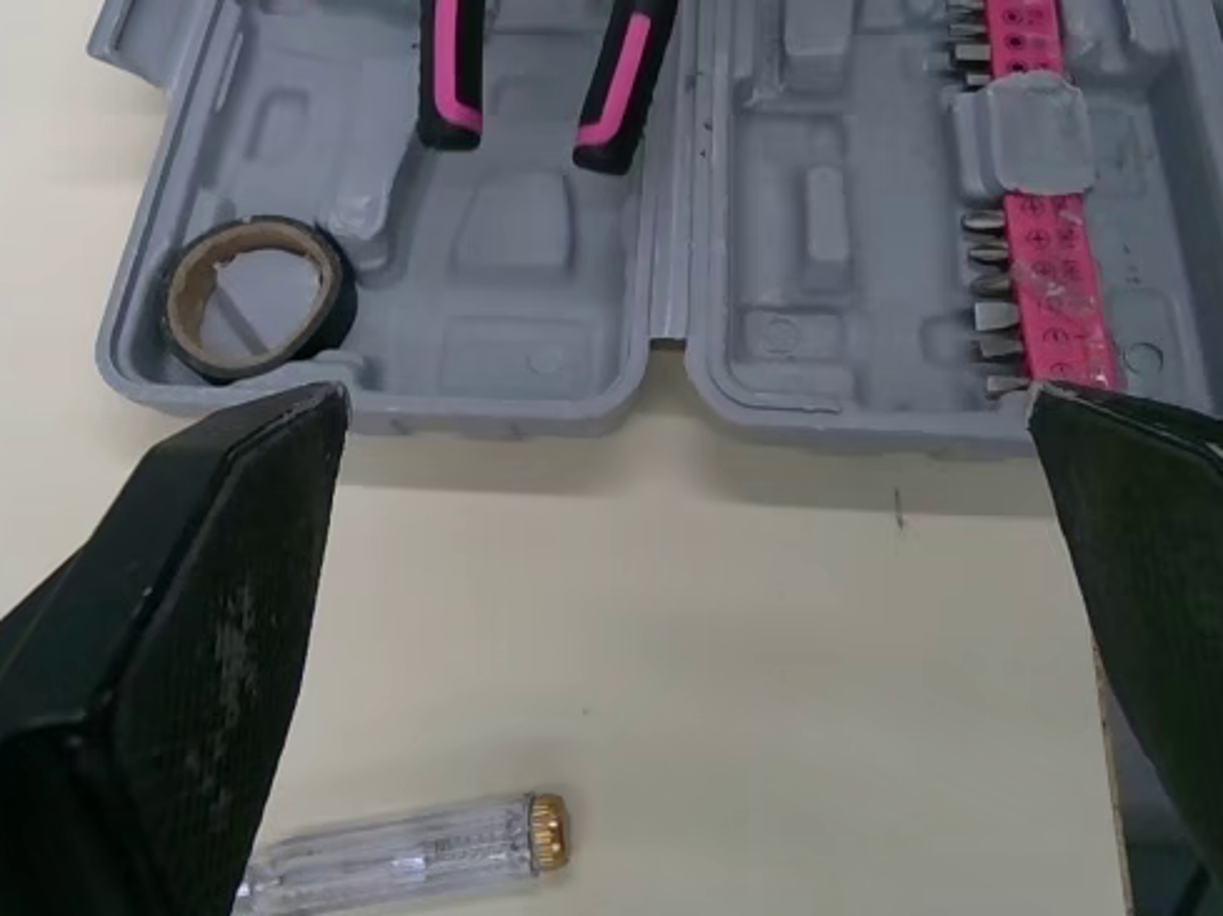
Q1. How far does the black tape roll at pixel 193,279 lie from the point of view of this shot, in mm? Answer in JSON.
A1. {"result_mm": 226}

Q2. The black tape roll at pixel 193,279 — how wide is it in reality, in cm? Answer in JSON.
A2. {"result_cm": 4.3}

